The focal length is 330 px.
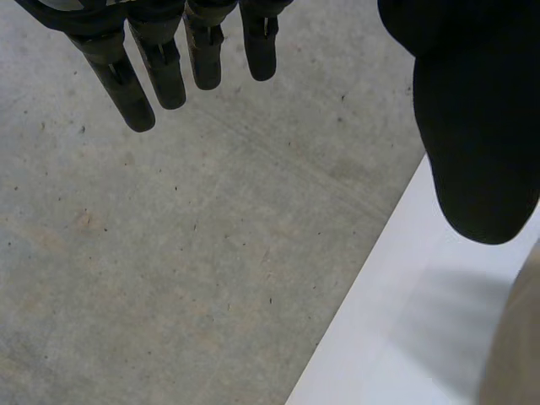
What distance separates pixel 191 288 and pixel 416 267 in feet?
1.056

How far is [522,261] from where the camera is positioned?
240 mm

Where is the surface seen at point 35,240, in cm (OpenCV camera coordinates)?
(-35.5, 5.2, 49.5)

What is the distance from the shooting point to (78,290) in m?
0.495

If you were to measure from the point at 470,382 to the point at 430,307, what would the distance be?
0.089 metres

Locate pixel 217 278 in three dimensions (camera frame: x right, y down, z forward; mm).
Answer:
(-83, 114, 513)

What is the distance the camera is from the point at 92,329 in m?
0.493

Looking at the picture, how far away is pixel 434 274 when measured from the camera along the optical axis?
33.2cm

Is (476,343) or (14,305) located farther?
(14,305)

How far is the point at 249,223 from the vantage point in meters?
0.523

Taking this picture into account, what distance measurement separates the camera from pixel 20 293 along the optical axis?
1.601 ft

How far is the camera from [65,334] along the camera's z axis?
0.490 metres

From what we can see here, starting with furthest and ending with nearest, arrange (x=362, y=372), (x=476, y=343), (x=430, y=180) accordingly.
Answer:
(x=430, y=180) → (x=362, y=372) → (x=476, y=343)

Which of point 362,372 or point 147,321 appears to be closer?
point 362,372

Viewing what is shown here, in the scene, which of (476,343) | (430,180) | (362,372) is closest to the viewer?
(476,343)

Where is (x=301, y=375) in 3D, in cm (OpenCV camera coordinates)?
(4.8, 26.4, 50.9)

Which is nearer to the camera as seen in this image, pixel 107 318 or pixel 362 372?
pixel 362 372

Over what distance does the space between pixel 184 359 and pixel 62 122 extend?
41.1 centimetres

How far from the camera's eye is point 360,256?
0.533m

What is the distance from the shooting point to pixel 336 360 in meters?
0.427

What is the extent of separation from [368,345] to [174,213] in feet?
1.084

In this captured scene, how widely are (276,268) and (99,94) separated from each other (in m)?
0.390

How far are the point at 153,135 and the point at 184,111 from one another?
0.062m
